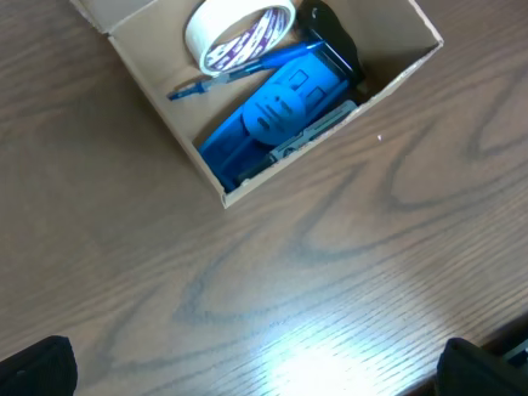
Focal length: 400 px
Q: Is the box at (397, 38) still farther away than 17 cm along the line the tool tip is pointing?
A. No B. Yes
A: B
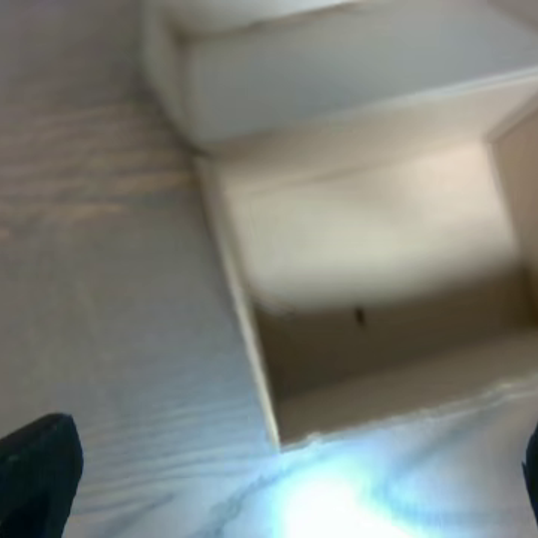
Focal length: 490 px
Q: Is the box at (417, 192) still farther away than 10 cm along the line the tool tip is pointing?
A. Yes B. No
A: A
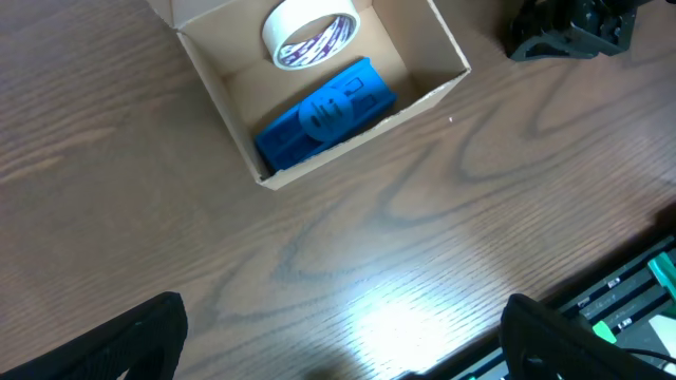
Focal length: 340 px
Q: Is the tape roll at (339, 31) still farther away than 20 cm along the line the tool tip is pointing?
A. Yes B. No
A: A
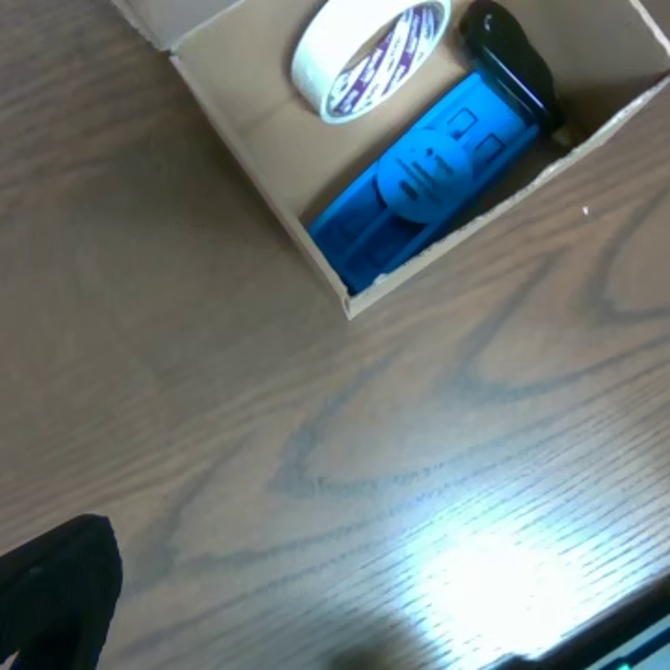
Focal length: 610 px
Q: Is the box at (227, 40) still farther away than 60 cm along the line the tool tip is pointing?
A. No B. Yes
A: A
